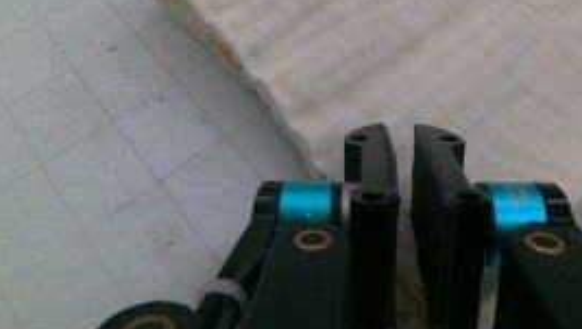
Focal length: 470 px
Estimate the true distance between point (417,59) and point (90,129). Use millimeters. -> Looks like 92 mm.
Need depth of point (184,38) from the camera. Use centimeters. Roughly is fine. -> Approximately 14 cm.
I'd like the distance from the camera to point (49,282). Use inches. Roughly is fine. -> I'd say 4 in.
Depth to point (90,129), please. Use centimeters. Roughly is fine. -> Roughly 13 cm from the viewpoint.
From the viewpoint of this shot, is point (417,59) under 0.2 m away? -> yes
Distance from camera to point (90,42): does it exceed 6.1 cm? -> yes
